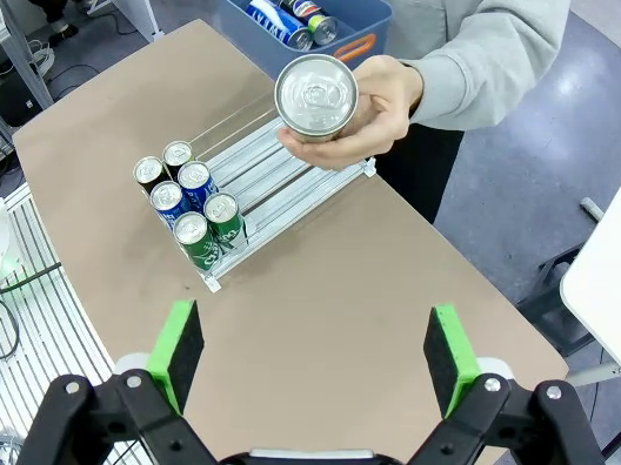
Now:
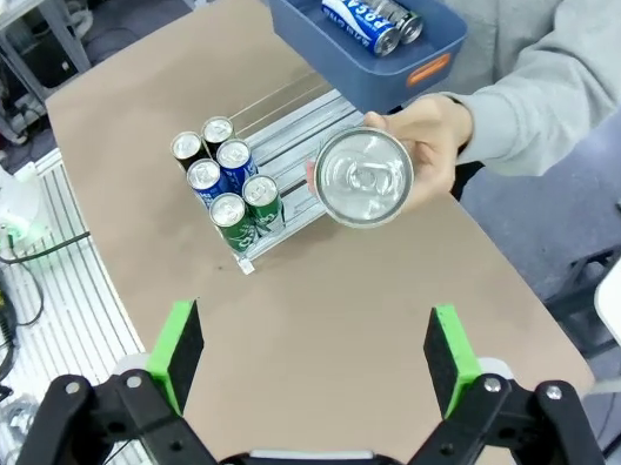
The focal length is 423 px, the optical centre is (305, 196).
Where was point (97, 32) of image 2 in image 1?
[58, 69]
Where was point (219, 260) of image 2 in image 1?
[185, 279]
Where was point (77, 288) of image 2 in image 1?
[50, 318]
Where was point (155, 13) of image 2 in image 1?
[115, 49]
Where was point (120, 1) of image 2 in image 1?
[80, 38]
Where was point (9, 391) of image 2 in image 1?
out of view
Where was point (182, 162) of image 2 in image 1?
[145, 186]
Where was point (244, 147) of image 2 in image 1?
[203, 168]
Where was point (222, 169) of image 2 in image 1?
[184, 190]
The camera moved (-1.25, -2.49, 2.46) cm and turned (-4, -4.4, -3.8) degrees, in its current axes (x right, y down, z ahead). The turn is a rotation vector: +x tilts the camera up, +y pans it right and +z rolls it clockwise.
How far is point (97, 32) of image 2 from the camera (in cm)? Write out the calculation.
Same point in image 1: (58, 69)
Lens distortion: too large to triangulate
Depth by eye ≈ 224.5 cm
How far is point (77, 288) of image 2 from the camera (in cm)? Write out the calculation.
Same point in image 1: (50, 318)
Lens distortion: too large to triangulate
Depth by eye ≈ 83.3 cm
